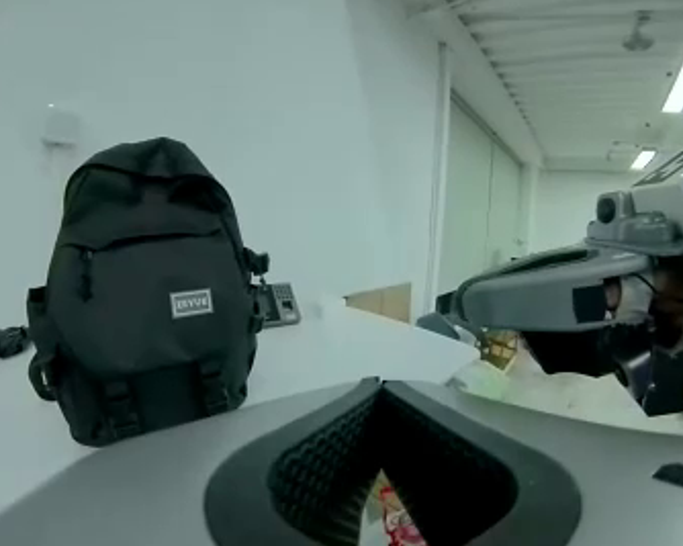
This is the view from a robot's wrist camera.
Tell me whether the spot at pixel [268, 97] is closer to the camera than the spot at pixel [446, 201].
=> Yes.
How far is the spot at pixel [596, 19] from where the picture was taken, in feet? Tell me briefly.
=> The depth of the spot at pixel [596, 19] is 4.1 ft.
Is the spot at pixel [571, 213] set back farther from the camera than the spot at pixel [383, 275]?
=> Yes.
Distance of the spot at pixel [446, 201] relative to the spot at pixel [596, 19], in feet? Use a full sentence.
=> Going straight from the spot at pixel [596, 19] to the spot at pixel [446, 201] covers 6.1 ft.
Which is nearer in depth, the spot at pixel [401, 348] or the spot at pixel [195, 228]? Use a full sentence.
=> Checking the spot at pixel [401, 348] against the spot at pixel [195, 228], the one with less depth is the spot at pixel [195, 228].
From the spot at pixel [268, 97], how far is the spot at pixel [571, 213], in feet? Use a full sentence.
=> Taking depth into account, the spot at pixel [268, 97] and the spot at pixel [571, 213] are 18.4 ft apart.
Next, the distance between the spot at pixel [195, 228] and the spot at pixel [383, 275]. Measure in feet. Use a full sentence.
=> The spot at pixel [383, 275] lies at a distance from the spot at pixel [195, 228] of about 4.4 ft.
